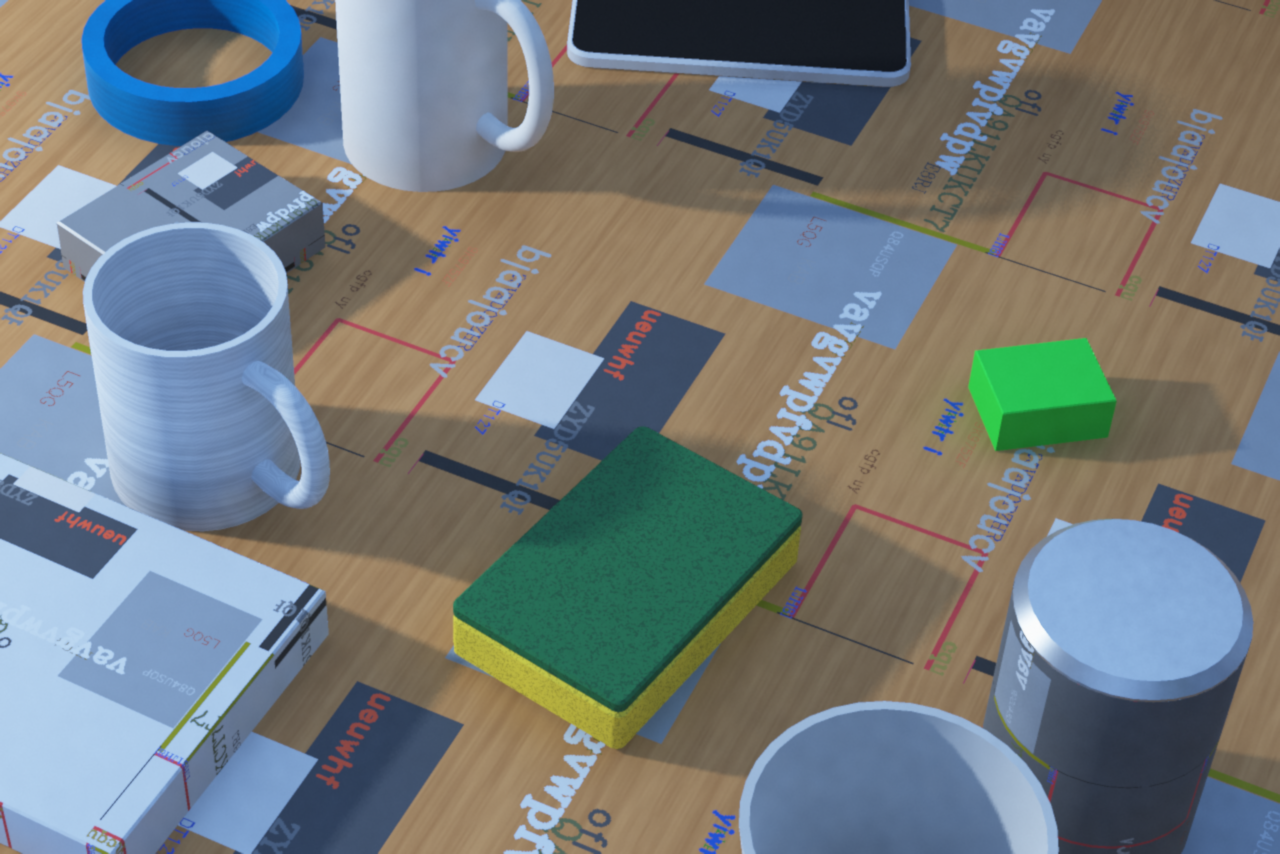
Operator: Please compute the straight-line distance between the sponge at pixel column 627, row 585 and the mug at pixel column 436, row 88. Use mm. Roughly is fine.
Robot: ~258 mm
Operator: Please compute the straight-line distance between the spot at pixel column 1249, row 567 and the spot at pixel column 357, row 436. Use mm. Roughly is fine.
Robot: ~339 mm
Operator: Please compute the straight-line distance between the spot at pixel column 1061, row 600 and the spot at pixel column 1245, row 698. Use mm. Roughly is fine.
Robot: ~151 mm
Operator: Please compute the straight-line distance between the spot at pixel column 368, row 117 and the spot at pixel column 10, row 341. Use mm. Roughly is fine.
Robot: ~175 mm
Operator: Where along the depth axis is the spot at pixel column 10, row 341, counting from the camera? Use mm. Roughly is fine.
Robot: ~1000 mm
